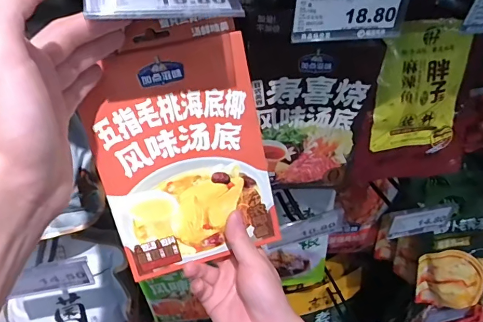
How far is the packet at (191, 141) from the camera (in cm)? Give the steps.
Edges: (160, 45), (204, 261)
Actual size ≈ 19.1 cm
Size in pixels = √((204 − 160)² + (261 − 45)²) = 220 px
Focal length ≈ 400 px
Depth = focal length × actual size ÷ size in pixels = 400 × 19.1 ÷ 220 = 34.7 cm
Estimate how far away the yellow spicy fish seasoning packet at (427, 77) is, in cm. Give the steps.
Edges: (434, 19), (406, 147)
Actual size ≈ 16.7 cm
Size in pixels = √((434 − 406)² + (147 − 19)²) = 131 px
Depth = focal length × actual size ÷ size in pixels = 400 × 16.7 ÷ 131 = 51.0 cm
